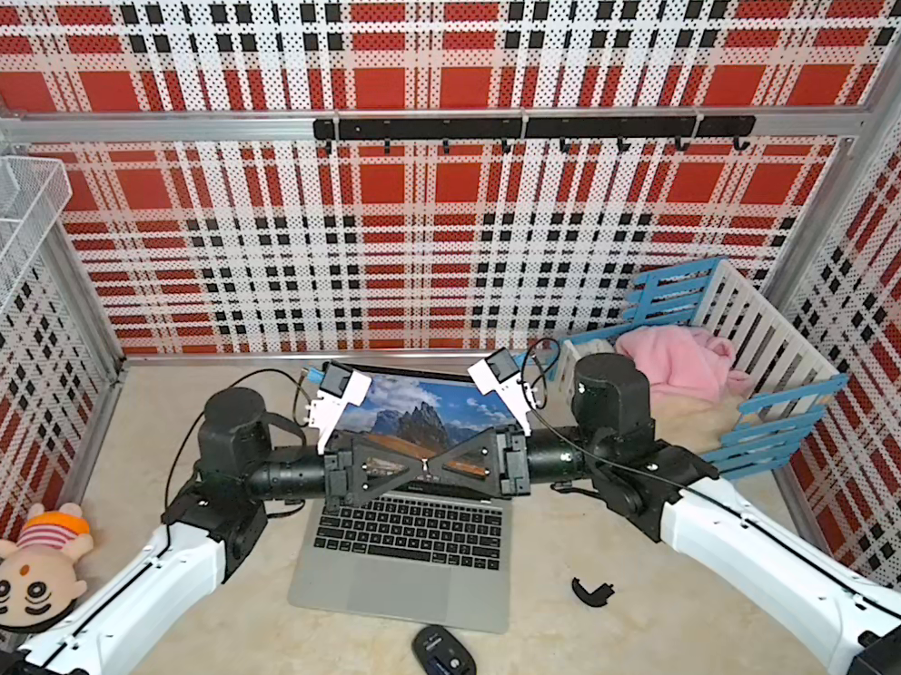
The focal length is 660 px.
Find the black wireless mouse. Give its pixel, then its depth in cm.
(450, 667), 84.6 cm
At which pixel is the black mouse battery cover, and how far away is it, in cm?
(598, 597), 93.7 cm
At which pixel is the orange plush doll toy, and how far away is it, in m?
(35, 582), 0.867 m
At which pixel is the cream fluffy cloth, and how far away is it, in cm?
(692, 422), 103.1 cm
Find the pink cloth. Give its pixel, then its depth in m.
(690, 364), 1.021 m
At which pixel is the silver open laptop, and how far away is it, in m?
(442, 557), 0.970 m
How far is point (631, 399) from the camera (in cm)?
60.4
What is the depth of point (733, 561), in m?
0.53
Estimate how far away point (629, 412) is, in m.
0.61
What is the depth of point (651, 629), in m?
0.91
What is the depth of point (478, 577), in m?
0.96
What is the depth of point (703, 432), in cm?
101.6
